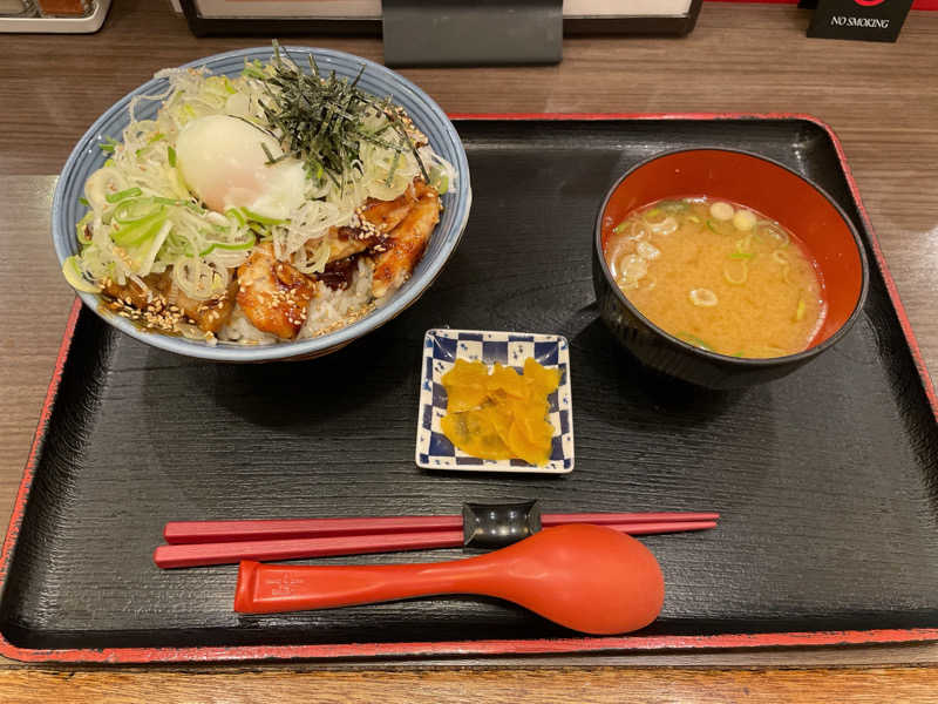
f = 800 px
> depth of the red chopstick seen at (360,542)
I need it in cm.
31.4
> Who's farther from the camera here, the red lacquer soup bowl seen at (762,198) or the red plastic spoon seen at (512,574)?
red lacquer soup bowl
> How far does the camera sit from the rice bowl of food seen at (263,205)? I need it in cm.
33.8
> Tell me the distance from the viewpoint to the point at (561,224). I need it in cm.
40.6
